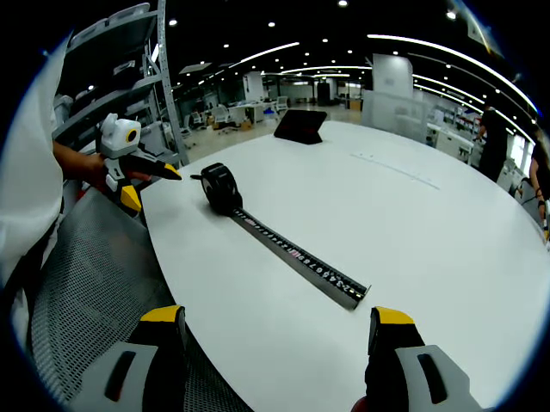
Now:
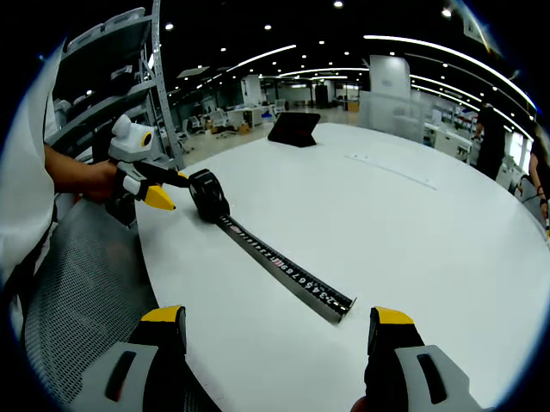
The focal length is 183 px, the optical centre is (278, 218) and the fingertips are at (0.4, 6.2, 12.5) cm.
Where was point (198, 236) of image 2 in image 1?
[210, 229]
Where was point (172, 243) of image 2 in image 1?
[184, 235]
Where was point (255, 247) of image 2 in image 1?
[271, 239]
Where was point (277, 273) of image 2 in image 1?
[294, 263]
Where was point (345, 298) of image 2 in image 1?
[360, 286]
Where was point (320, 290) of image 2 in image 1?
[336, 279]
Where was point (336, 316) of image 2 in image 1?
[353, 303]
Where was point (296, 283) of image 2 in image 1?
[314, 272]
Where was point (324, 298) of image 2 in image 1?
[340, 286]
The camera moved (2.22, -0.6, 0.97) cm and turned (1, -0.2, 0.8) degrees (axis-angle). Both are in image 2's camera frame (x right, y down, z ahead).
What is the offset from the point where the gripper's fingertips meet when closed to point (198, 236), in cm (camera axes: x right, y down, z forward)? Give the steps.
In image 1: (210, 229)
Lens distortion: too large to triangulate
Depth ≈ 28.4 cm
Right of the camera ≈ -13.3 cm
Down from the camera ≈ 3.0 cm
Offset = (right, down, depth) − fingertips = (-13.3, 3.0, 28.4) − (0.4, 6.2, 12.5) = (-13.7, -3.2, 15.9) cm
Would the fingertips close on that exact spot? no
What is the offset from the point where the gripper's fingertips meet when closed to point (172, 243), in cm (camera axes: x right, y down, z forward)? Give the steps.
In image 1: (184, 235)
Lens distortion: too large to triangulate
Depth ≈ 28.3 cm
Right of the camera ≈ -18.7 cm
Down from the camera ≈ 4.4 cm
Offset = (right, down, depth) − fingertips = (-18.7, 4.4, 28.3) − (0.4, 6.2, 12.5) = (-19.1, -1.8, 15.8) cm
Would the fingertips close on that exact spot? no
